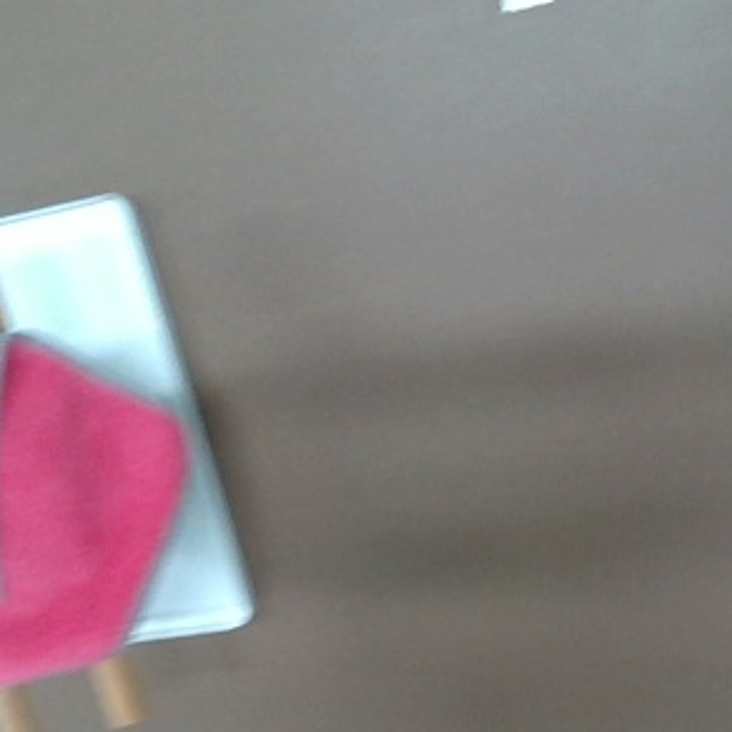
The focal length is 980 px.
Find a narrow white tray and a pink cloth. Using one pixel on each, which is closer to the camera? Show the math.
Narrow white tray: pixel (68, 264), depth ≈ 49.6 cm
Pink cloth: pixel (91, 460), depth ≈ 43.9 cm
Depths: 43.9 < 49.6
Answer: pink cloth
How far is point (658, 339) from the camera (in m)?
0.476
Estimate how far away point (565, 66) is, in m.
0.439
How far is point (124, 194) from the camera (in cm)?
48.3
